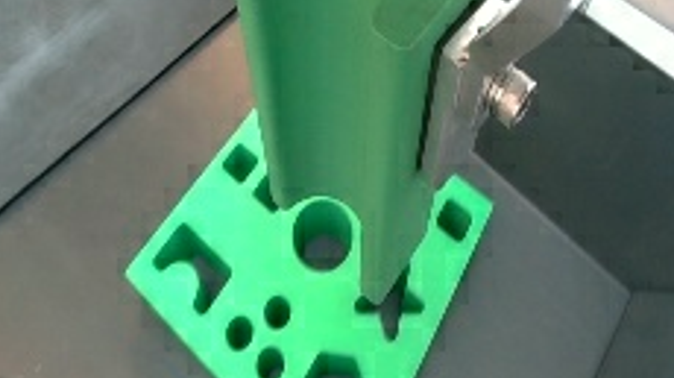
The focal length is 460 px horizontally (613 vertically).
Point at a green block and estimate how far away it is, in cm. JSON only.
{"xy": [238, 276], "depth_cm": 38.1}
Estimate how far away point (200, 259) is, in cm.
42.8
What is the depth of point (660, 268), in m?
0.401
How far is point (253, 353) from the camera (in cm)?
35.5
